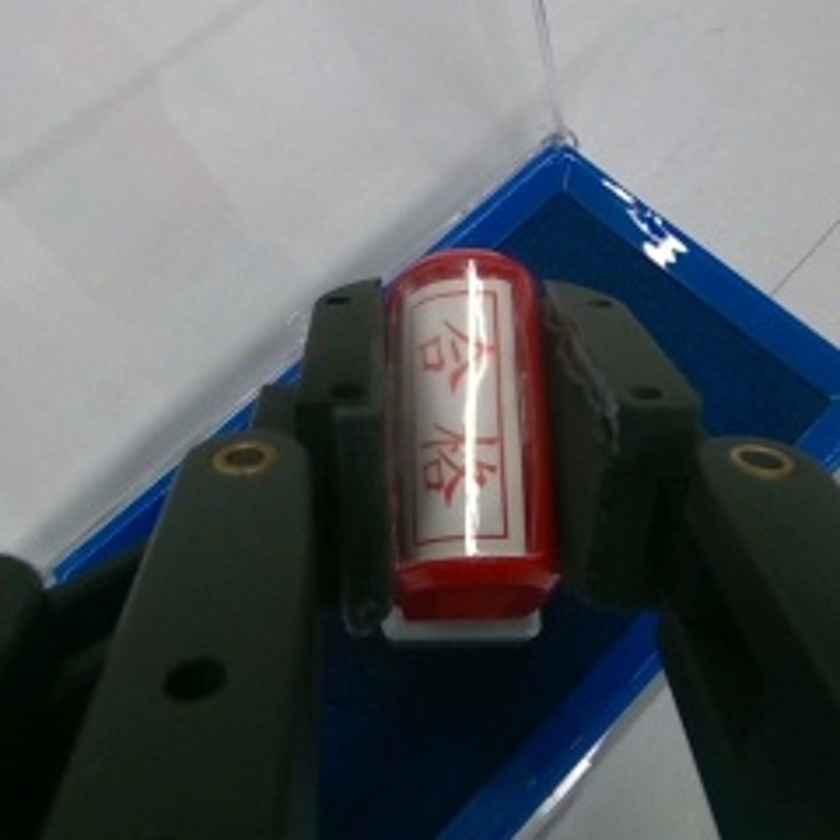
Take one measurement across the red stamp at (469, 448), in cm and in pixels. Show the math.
Real span ≈ 5.6 cm
Edge pixels: (468, 639), (472, 251)
Apparent span = √((472 − 468)² + (639 − 251)²) = 388 px
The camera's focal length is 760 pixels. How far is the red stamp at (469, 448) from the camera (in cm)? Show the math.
Distance from the camera = focal length × real span ÷ apparent span = 760 × 5.6 ÷ 388 = 11.0 cm
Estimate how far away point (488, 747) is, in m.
0.119
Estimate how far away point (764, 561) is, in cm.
6.4
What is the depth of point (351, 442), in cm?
8.3
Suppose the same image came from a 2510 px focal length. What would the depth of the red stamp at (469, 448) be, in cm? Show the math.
Distance from the camera = focal length × real span ÷ apparent span = 2510 × 5.6 ÷ 388 = 36.2 cm
